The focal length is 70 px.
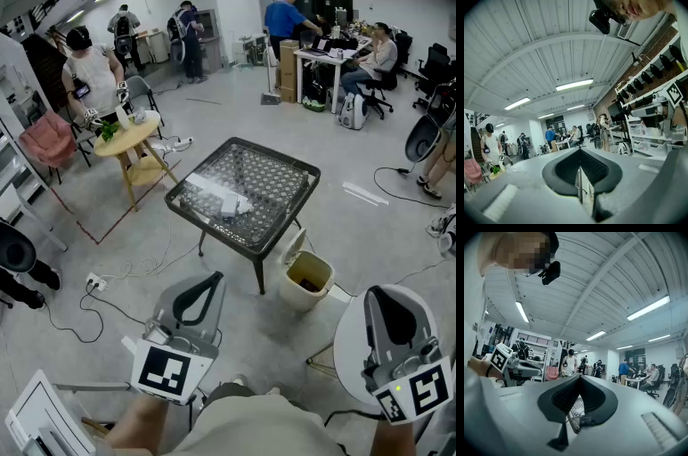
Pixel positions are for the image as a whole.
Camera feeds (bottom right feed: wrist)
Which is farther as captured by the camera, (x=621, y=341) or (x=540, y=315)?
(x=621, y=341)

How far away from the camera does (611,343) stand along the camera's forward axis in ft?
14.670

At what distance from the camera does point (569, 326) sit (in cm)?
300.8

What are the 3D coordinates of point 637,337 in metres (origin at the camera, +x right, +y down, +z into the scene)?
(3.495, -0.357, 2.869)

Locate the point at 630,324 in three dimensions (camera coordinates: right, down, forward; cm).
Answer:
(198.3, -70.0, 191.2)

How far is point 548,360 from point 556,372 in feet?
2.865

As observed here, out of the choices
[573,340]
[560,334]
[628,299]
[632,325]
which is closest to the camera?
[628,299]

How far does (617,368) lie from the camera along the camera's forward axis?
4.186 m

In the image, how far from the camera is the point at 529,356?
3.012 m

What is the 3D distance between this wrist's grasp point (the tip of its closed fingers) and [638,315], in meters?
1.995

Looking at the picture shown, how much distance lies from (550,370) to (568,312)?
3053 mm

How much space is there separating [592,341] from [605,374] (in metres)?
2.342

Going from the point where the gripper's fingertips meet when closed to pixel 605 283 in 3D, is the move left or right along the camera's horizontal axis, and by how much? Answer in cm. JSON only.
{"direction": "right", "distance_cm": 60.3}

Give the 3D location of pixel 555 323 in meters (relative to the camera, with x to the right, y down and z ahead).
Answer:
(-0.880, -0.889, 2.717)

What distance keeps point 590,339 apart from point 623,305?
1.982m

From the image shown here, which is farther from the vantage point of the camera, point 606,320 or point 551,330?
point 551,330

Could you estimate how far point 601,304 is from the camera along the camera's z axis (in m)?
1.575

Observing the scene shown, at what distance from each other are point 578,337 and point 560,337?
120.4 cm

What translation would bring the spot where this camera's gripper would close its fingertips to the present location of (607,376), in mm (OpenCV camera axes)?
(2029, 2051, 3641)

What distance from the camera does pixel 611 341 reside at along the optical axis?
414.9 cm

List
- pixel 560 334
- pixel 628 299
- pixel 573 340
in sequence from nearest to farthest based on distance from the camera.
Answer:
pixel 628 299
pixel 560 334
pixel 573 340

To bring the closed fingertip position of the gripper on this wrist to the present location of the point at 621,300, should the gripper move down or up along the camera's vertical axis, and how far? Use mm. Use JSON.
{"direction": "up", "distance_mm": 1183}

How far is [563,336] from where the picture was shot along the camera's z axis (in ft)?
14.140

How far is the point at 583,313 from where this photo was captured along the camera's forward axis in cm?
207.2

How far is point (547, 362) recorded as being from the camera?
3.639 meters

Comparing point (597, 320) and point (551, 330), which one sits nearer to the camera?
point (597, 320)

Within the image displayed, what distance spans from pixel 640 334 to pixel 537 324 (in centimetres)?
544.2
